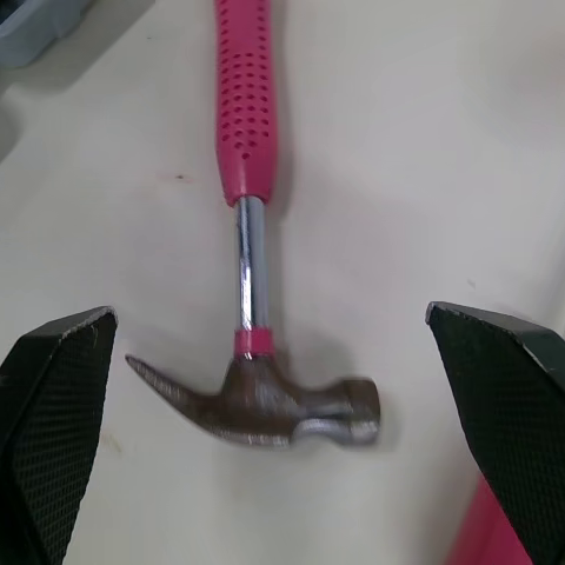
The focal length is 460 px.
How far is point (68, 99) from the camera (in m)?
0.164
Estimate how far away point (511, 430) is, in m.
0.072
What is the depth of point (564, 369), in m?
0.065
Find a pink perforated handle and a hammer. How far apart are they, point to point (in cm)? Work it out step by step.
Pink perforated handle: pixel (247, 120), depth ~ 15.1 cm
Hammer: pixel (258, 409), depth ~ 13.0 cm
Gap in the image plane ~ 8.9 cm
Depth gap = 15.1 - 13.0 = 2.1 cm
Straight-line distance = sqrt(gap in the image plane**2 + depth gap**2) = sqrt(8.9**2 + 2.1**2) = 9.1 cm
